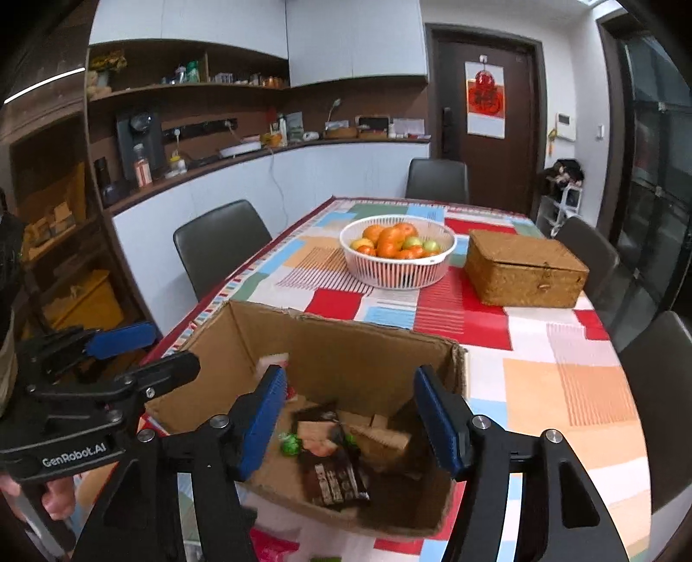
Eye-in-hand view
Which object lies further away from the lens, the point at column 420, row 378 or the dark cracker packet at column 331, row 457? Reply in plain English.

The dark cracker packet at column 331, row 457 is further.

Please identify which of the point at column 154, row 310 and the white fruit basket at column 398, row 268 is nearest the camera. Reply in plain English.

The white fruit basket at column 398, row 268, by the look of it.

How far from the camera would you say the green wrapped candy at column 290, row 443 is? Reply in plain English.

25.7 cm, roughly.

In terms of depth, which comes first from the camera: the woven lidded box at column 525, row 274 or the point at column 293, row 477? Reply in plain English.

The point at column 293, row 477 sits closer.

